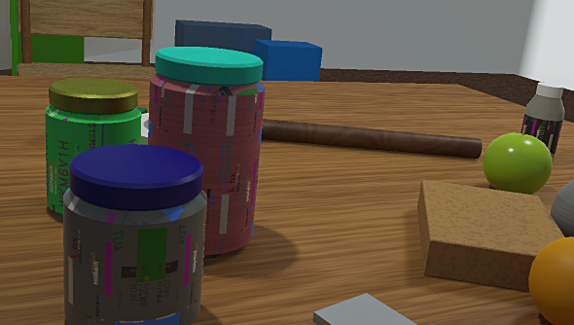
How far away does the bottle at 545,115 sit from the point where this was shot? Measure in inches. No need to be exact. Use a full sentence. From where the picture was taken, the bottle at 545,115 is about 30 inches away.
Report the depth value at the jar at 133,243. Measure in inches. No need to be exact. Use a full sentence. The picture puts the jar at 133,243 at a depth of 13 inches.
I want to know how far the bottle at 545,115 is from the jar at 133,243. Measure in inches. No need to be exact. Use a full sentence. Measured point to point, the bottle at 545,115 and the jar at 133,243 are 23 inches apart.
